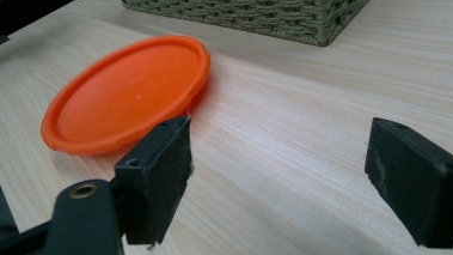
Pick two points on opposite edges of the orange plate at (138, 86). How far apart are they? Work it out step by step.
Actual size: about 14.4 cm
Edges: (48, 144), (204, 46)
Size in pixels = sqrt((204 - 48)^2 + (144 - 46)^2) = 184 px
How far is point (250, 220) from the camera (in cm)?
13.9
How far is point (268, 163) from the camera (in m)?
0.161
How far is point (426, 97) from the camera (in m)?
0.164
